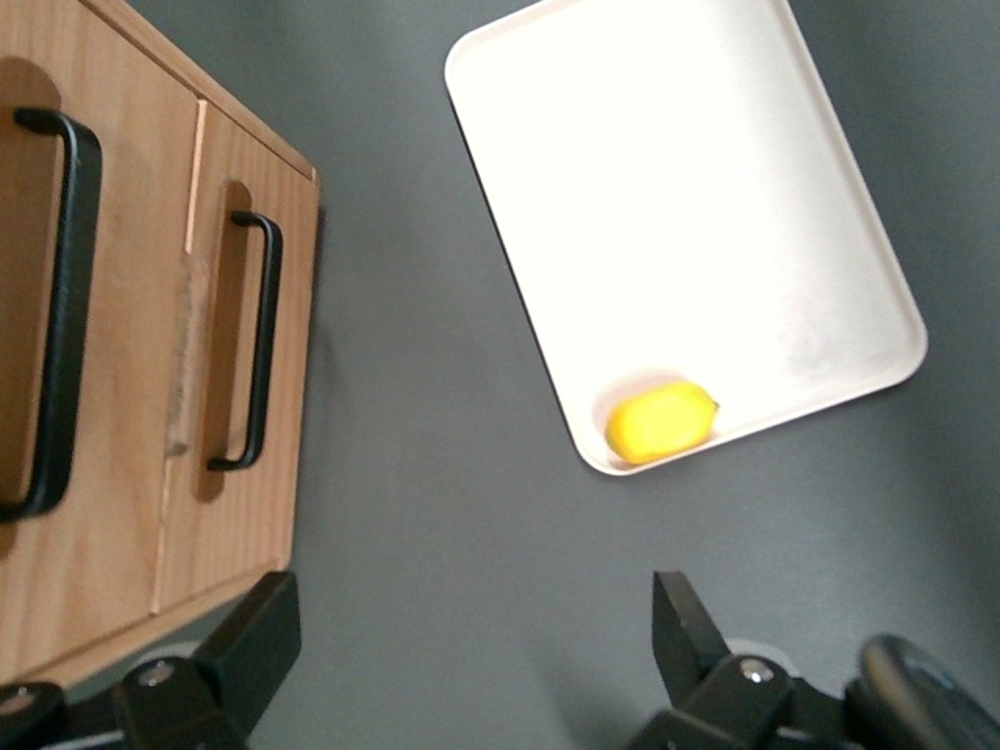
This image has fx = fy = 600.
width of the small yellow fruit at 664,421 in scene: 1.8 inches
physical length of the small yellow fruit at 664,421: 3.2 inches
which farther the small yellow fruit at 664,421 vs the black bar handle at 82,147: The small yellow fruit
